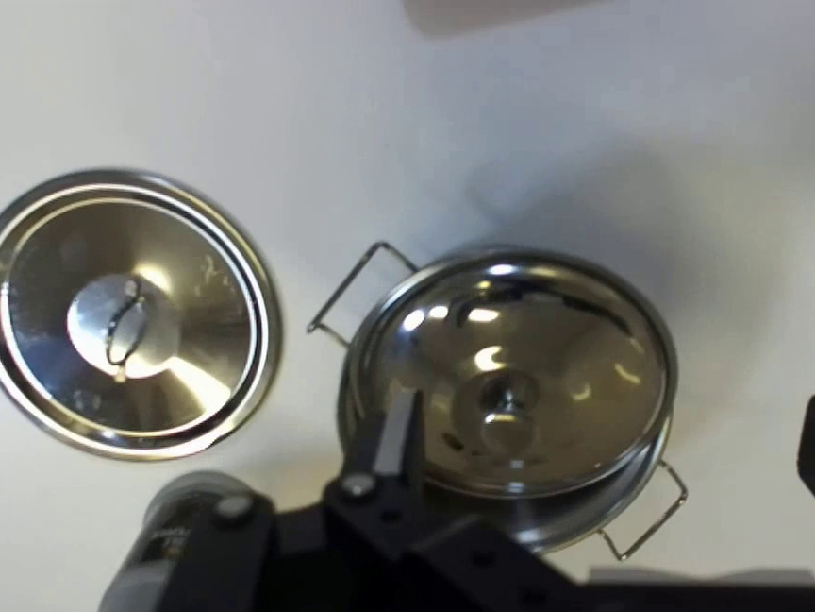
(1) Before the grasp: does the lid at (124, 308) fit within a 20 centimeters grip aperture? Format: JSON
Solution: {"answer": true}
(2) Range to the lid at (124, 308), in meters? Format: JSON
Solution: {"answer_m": 0.226}
